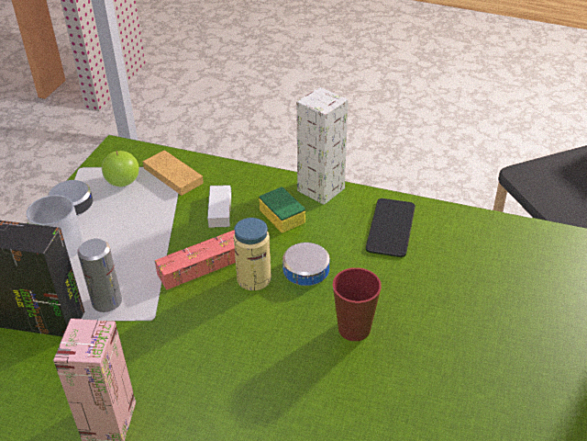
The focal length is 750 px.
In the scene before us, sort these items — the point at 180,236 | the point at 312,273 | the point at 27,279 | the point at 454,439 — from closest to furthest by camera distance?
the point at 454,439
the point at 27,279
the point at 312,273
the point at 180,236

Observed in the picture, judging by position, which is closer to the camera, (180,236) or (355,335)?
(355,335)

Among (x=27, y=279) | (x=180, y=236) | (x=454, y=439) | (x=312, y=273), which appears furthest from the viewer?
(x=180, y=236)

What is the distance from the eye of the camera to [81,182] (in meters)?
1.536

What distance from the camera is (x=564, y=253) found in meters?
1.409

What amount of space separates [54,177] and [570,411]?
2077 millimetres

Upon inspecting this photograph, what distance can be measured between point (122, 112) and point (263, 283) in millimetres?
1608

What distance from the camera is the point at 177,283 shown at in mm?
1354

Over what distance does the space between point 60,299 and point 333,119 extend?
589 millimetres

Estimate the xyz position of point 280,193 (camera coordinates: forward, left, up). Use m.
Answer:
(1.496, 0.027, 0.054)

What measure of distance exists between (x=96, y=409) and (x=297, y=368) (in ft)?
1.067

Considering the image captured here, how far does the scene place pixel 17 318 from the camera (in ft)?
4.133

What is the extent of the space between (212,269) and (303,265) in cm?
17.1

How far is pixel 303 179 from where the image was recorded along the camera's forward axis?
1.529m

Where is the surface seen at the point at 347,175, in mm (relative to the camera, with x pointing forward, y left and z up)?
(2698, -193, 164)

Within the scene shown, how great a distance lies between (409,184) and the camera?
104.42 inches

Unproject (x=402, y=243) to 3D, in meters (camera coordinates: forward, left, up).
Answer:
(1.422, -0.206, -0.044)

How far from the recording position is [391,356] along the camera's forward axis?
123.0 centimetres

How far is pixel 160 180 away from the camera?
1591mm

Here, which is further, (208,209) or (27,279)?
(208,209)

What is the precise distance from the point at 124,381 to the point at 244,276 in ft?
1.005

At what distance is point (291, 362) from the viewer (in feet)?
4.014
